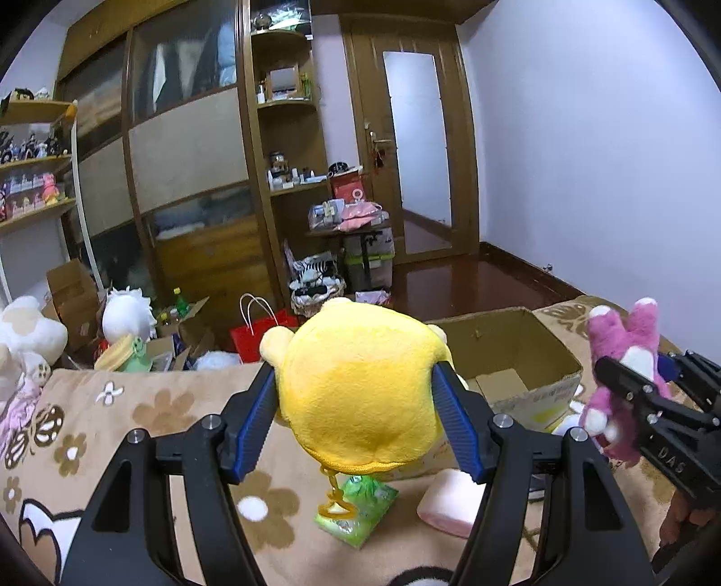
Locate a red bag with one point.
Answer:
(257, 329)

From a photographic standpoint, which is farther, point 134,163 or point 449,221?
point 449,221

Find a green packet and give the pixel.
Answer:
[361, 510]

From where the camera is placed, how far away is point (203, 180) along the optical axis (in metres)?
1.08

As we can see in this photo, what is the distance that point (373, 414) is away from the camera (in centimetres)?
10.0

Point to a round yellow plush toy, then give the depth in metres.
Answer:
(361, 388), 0.099 metres

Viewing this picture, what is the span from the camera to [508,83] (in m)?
1.20

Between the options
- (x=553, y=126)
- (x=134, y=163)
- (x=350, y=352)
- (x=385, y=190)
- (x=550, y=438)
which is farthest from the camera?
(x=385, y=190)

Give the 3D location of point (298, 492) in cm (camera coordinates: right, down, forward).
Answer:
(-6.5, 22.3, 25.1)

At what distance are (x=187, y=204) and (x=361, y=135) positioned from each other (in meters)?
1.17

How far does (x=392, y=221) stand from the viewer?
75.96 inches

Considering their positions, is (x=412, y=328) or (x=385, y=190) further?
(x=385, y=190)

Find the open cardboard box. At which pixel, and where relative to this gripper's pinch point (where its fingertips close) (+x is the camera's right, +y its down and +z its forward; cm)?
(531,361), offset (23.7, 5.5, 18.4)

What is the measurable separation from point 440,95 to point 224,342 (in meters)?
2.18

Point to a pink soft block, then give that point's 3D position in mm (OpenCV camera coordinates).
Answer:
(450, 503), at (81, 180, 180)

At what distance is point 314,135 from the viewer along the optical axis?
4.278 feet

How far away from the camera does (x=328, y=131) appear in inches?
62.40

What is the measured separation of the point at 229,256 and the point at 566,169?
1857 millimetres

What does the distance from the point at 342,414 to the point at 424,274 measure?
6.218ft

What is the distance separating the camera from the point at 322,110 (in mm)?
1521

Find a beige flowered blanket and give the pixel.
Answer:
[112, 421]

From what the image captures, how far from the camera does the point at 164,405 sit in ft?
1.25

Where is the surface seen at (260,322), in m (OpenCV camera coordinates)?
(-0.333, 0.096, 0.924)
